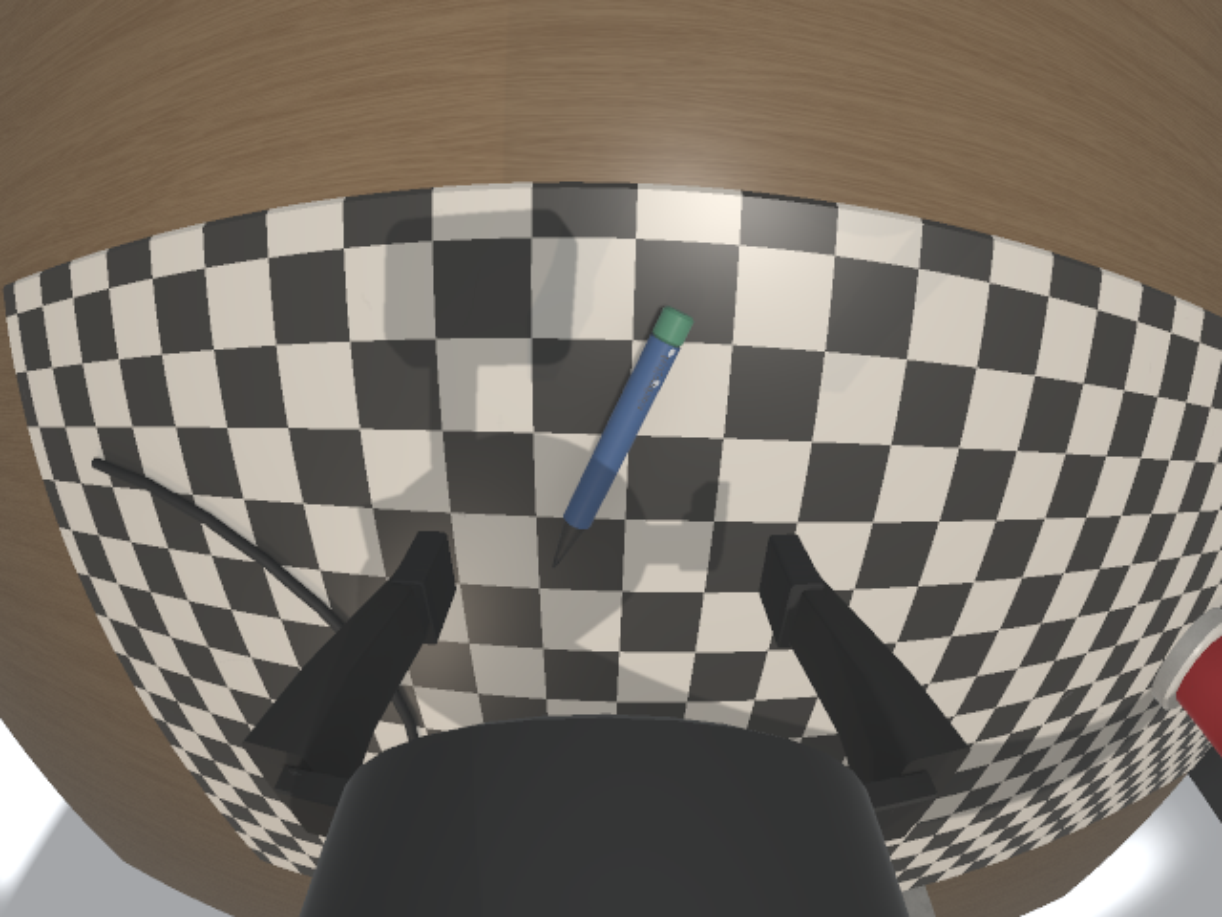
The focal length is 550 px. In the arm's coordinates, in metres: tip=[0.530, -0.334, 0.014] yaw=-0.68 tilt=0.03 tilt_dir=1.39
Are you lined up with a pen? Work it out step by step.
Pen: pixel (623, 425)
Spot straight below the gripper: (610, 486)
Error right in the image ~ 0.003 m
Error up in the image ~ 0.026 m
Image right, in the arm's axes = (cos(yaw), sin(yaw)) = (cos(-0.68), sin(-0.68)) = (0.778, -0.629)
Image up, in the arm's axes = (-sin(yaw), cos(yaw)) = (0.629, 0.778)
Move = error right * image right + error up * image up = 0.003 * (0.778, -0.629) + 0.026 * (0.629, 0.778) = (0.019, 0.018) m
Target = tip + move = (0.530, -0.334) + (0.019, 0.018) = (0.549, -0.316) m
Length of the move = sqrt(0.019**2 + 0.018**2) = 0.026 m
Lined up (within 0.02 m)? 0.026 >= 0.02, so no
